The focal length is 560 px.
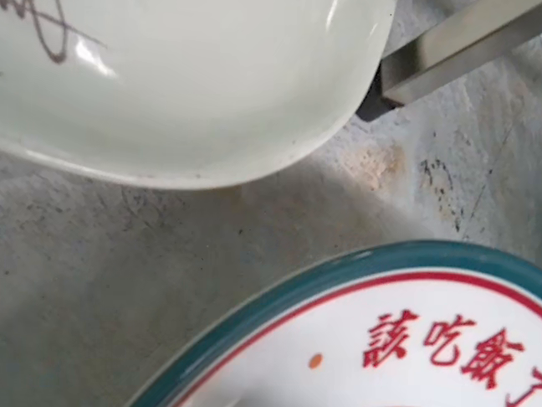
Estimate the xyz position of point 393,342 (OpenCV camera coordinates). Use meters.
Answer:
(0.028, 0.031, 0.129)

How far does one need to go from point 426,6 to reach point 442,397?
0.15 meters

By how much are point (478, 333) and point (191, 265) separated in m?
0.07

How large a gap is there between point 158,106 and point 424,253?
0.07 m

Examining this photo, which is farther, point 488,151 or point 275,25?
point 488,151

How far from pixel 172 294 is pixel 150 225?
0.02 meters

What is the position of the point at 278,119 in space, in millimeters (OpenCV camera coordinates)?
(1, -19, 150)

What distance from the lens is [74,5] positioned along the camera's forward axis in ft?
0.42

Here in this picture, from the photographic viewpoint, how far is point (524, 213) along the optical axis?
27.2 centimetres

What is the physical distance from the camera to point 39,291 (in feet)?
0.38

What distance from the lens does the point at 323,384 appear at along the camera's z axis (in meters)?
0.12

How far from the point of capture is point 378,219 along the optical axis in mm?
200

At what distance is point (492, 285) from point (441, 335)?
1.6cm

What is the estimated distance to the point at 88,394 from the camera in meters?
0.12

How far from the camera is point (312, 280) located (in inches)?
4.33

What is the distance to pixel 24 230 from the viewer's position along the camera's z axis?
4.62 inches

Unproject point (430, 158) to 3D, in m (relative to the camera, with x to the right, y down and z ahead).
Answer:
(0.060, -0.014, 0.227)

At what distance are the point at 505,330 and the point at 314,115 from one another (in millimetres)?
71

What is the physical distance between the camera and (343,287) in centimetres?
11.5
